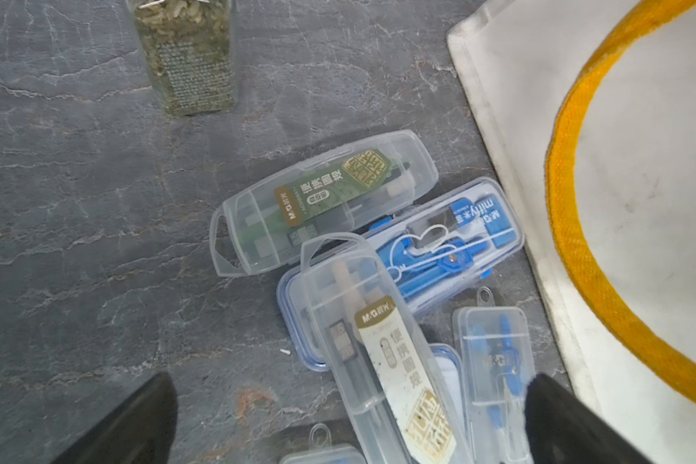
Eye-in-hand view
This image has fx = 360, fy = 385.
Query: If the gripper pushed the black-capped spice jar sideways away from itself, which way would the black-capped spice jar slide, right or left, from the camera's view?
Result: left
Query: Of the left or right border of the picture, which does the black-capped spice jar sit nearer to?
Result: left
